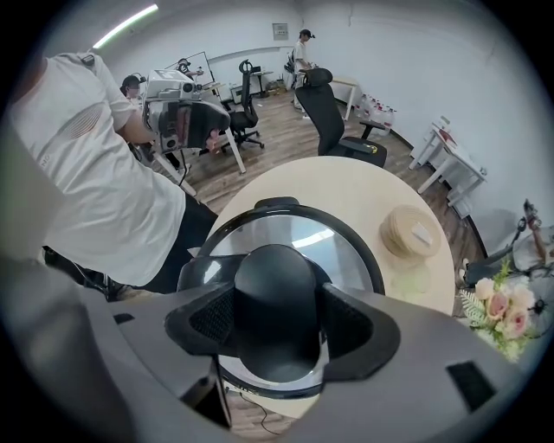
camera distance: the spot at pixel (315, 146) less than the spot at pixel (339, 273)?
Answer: no
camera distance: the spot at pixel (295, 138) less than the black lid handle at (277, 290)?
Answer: no
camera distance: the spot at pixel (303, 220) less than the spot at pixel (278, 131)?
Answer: yes
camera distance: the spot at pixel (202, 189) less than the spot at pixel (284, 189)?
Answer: no
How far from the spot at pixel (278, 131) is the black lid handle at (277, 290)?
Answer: about 2376 mm
